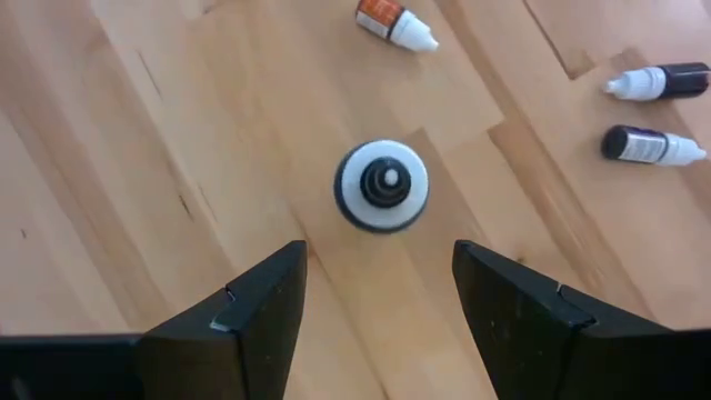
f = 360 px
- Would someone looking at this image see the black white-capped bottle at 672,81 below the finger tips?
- No.
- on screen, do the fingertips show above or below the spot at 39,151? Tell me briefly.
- The fingertips appear below the spot at 39,151 in the frame.
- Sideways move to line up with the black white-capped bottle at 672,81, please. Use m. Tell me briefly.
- 0.157 m to the right.
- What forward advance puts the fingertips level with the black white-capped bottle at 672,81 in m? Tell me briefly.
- Approximately 0.103 m.
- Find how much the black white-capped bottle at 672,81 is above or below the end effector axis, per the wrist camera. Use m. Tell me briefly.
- 0.048 m up in the tool frame.
